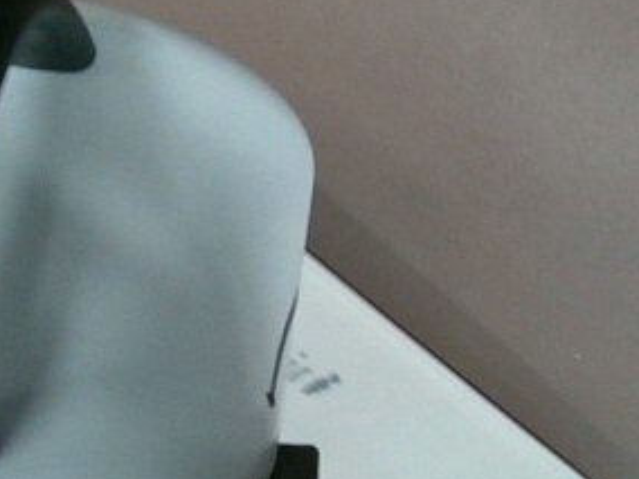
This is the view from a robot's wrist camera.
How much greater is the camera distance to point <550, 217> than to point <66, 160>?
Answer: 9.3 inches.
Check whether the distance from the camera to point <190, 239> is below 2.3 inches. True or false?
Answer: False.
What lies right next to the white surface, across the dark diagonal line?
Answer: A plain brownish surface
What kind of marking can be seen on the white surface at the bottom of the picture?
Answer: Dark greyish smudges
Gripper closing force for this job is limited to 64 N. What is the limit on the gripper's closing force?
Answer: 64 N
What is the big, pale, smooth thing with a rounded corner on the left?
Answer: Unclear; a smooth pale grey-blue shape
